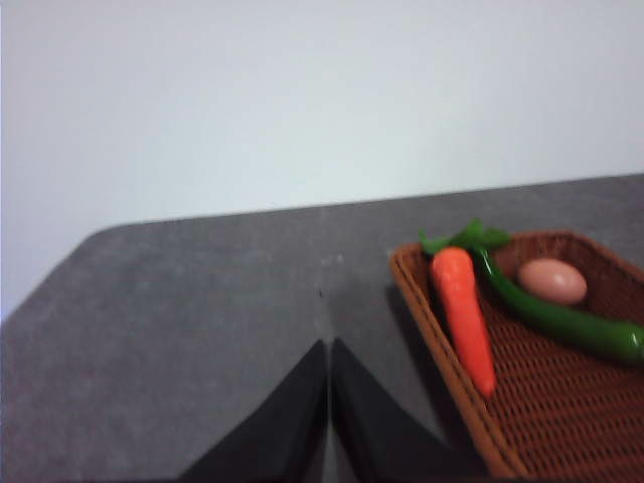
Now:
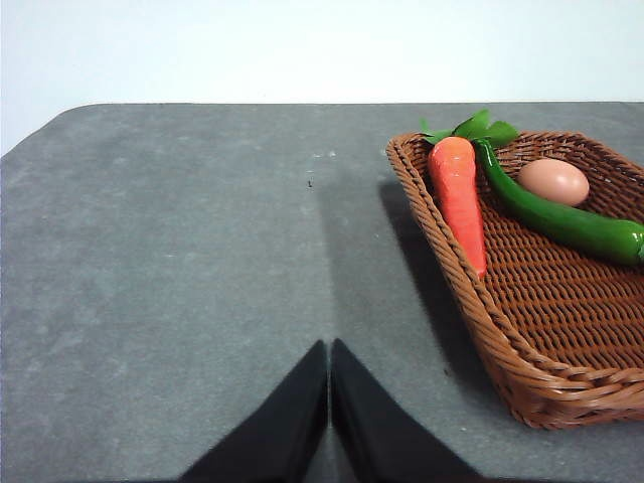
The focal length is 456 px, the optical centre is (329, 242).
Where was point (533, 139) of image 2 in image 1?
[527, 239]
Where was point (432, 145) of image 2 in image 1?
[431, 255]
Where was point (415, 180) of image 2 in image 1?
[417, 296]
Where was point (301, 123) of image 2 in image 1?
[309, 228]
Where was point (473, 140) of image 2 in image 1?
[470, 248]
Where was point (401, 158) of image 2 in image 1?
[403, 273]
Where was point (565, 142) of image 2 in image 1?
[557, 240]
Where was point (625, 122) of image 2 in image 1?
[618, 199]
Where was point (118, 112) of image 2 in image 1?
[139, 232]
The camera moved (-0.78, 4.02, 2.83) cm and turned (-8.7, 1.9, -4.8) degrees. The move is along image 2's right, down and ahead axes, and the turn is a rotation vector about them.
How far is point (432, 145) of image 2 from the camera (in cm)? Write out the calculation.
Match in image 1: (431, 255)
Lens distortion: small
With the camera's turn undone = (431, 255) rotated by (8.7, -1.9, 4.8) degrees = (417, 194)
Shift in y = 194 − 145 = 49 px
Pixels from centre = 194 − 242 = -48 px
Depth = (focal length × move down − pixels from centre × move ahead) / shift = (456 × 4.02 − (-48) × 2.83) / 49 = (1833.12 − (-135.84)) / 49 = 1968.96 / 49 = 40.2 cm
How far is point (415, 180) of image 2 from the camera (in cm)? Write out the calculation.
Match in image 1: (417, 296)
Lens distortion: small
With the camera's turn undone = (417, 296) rotated by (8.7, -1.9, 4.8) degrees = (399, 233)
Shift in y = 233 − 180 = 53 px
Pixels from centre = 233 − 242 = -9 px
Depth = (focal length × move down − pixels from centre × move ahead) / shift = (456 × 4.02 − (-9) × 2.83) / 53 = (1833.12 − (-25.47)) / 53 = 1858.59 / 53 = 35.1 cm
